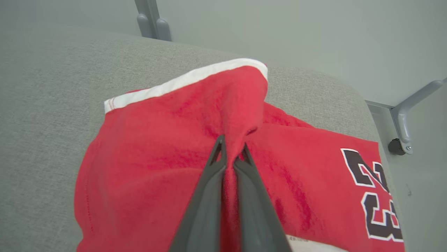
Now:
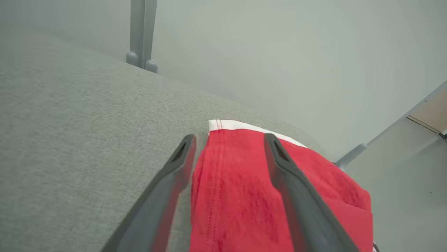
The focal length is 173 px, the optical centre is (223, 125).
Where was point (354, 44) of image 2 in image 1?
out of view
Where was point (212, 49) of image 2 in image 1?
out of view
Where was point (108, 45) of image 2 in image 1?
[118, 13]
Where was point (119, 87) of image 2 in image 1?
[110, 67]
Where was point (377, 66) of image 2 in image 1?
out of view
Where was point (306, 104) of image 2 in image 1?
[351, 38]
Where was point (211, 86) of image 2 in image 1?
[228, 36]
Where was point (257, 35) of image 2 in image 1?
out of view
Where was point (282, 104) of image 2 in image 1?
[318, 42]
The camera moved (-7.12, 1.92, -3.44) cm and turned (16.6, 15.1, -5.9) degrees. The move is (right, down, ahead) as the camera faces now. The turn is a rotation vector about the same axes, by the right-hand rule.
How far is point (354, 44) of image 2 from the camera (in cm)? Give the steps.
Match in image 1: out of view, so can't triangulate
Depth ≈ 49.4 cm
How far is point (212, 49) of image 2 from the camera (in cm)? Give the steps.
Match in image 1: out of view, so can't triangulate
Depth ≈ 54.7 cm
